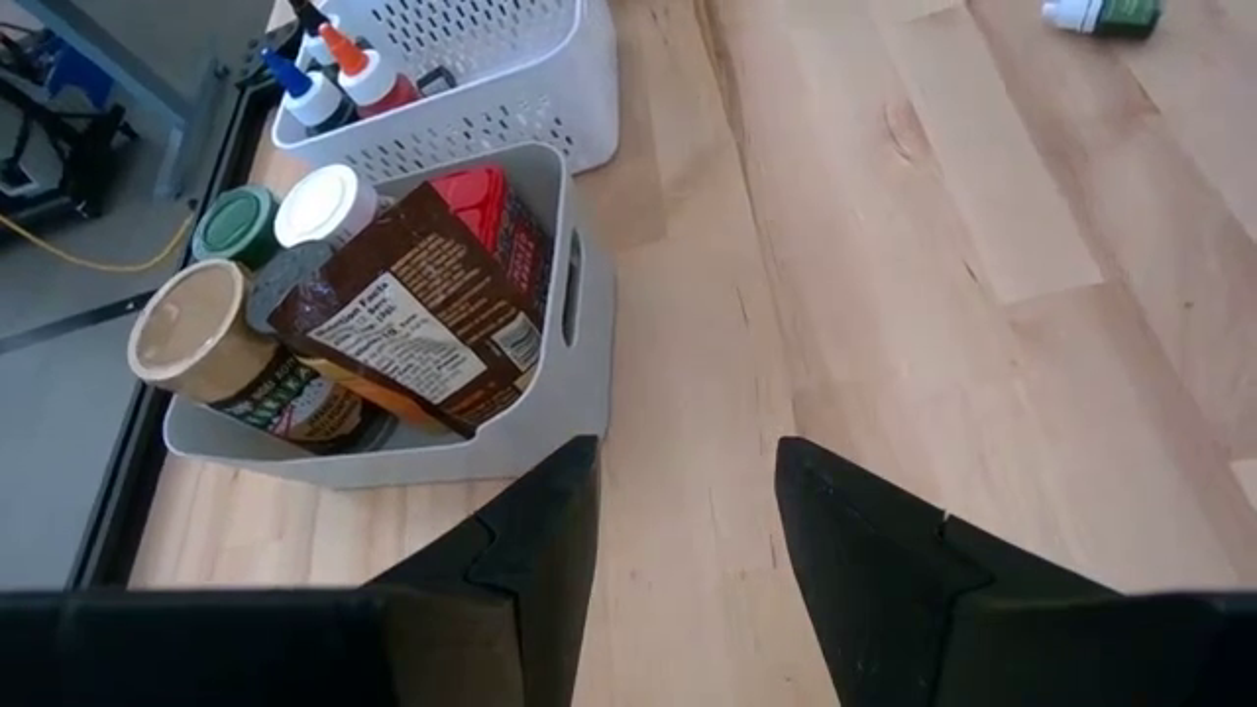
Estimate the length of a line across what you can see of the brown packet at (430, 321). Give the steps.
Physical size ≈ 7.2 cm
Edge pixels: (366, 378), (495, 264)
Size in pixels = √((495 − 366)² + (378 − 264)²) = 172 px
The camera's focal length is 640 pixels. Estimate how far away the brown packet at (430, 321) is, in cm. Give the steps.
Distance from the camera = focal length × physical size / size in pixels = 640 × 7.2 / 172 = 26.8 cm
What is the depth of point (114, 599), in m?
0.036
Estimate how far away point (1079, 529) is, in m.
0.224
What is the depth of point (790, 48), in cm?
37.8
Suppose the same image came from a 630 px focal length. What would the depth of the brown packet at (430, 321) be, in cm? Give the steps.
Distance from the camera = focal length × physical size / size in pixels = 630 × 7.2 / 172 = 26.4 cm
